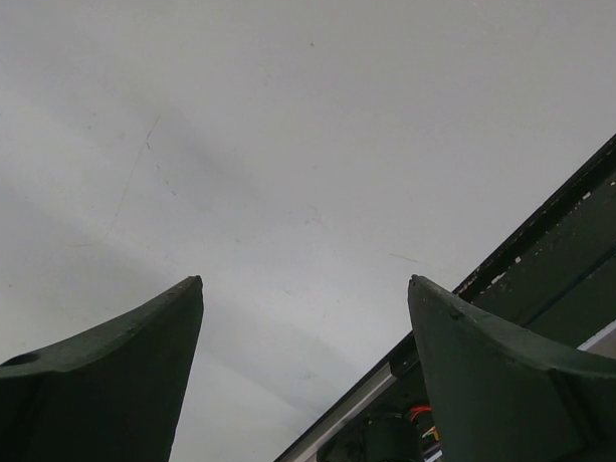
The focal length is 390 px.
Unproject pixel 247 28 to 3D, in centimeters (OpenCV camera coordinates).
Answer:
(-4.6, -15.5, 30.1)

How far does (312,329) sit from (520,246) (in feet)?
0.705

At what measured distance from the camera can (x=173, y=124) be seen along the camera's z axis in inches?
13.14

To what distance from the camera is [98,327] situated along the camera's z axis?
0.093 meters

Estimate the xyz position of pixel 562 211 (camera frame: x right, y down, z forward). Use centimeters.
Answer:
(22.1, -1.7, 33.7)

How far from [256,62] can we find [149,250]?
0.204 metres

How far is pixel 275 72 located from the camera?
1.025 feet

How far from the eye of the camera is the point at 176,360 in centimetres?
11.8

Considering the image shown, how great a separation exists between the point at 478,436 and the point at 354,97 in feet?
0.901

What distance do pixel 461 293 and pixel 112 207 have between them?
343 mm

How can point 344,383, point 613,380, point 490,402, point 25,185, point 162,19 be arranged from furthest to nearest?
point 344,383 → point 25,185 → point 162,19 → point 490,402 → point 613,380

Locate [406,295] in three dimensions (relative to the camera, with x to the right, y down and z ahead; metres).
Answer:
(0.096, 0.063, 0.382)

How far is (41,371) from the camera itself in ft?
0.207

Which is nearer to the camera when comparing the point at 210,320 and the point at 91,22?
the point at 91,22

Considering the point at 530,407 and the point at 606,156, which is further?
the point at 606,156

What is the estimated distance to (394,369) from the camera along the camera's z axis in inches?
16.43

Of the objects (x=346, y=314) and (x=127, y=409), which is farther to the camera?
(x=346, y=314)

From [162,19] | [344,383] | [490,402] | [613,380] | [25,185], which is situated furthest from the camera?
[344,383]

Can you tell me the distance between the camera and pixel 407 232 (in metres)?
0.356

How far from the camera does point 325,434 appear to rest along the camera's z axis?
456mm

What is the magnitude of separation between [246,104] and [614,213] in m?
0.325

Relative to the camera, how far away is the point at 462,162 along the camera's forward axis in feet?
1.077

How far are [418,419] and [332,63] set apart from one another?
0.379 m
